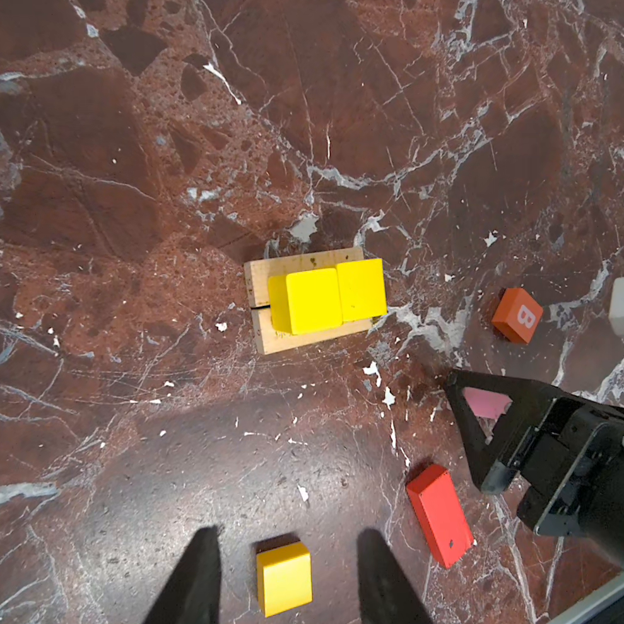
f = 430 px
1. Turn this photo 90° to the right: does the orange cube seen at x=518, y=316 end up above or below the tan plank seen at x=261, y=269?
(1) above
(2) below
(2)
2. With col = int(2 * x / width), which index would the orange cube seen at x=518, y=316 get, column 0 or column 1?
(1) column 0
(2) column 1
(2)
